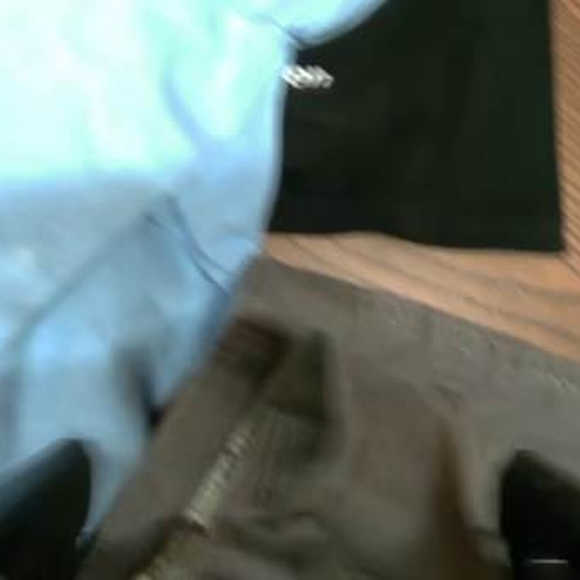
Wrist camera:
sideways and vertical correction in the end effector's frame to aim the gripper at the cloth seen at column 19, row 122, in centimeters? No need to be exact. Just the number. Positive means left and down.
(+8, -4)
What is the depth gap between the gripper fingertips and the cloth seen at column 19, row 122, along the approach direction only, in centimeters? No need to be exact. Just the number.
9
